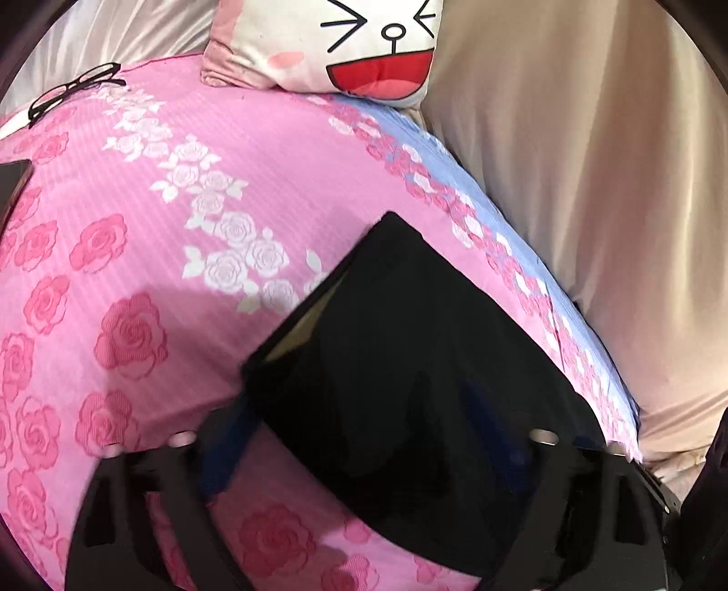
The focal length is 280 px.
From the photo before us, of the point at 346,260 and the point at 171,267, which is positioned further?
the point at 346,260

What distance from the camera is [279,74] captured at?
0.822ft

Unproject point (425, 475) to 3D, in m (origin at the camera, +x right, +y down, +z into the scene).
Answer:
(0.034, 0.095, 0.135)

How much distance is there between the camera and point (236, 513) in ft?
0.278

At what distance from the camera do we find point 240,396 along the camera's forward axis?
4.20 inches

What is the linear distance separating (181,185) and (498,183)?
1.535 ft

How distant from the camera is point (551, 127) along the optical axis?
0.290 meters

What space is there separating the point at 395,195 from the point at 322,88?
0.703 ft

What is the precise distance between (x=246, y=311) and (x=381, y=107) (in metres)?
0.464

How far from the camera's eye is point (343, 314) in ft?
0.515

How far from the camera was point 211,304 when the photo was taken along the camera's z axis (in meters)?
0.125

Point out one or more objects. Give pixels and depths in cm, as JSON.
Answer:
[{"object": "pants", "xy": [318, 300], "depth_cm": 15.6}]

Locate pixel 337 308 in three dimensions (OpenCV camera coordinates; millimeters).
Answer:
(-15, 2, 157)

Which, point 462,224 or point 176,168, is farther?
point 462,224

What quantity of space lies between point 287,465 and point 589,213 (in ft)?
1.656

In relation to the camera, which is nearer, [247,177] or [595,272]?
[247,177]

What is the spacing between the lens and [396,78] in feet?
1.063

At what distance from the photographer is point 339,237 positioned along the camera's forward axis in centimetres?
19.7
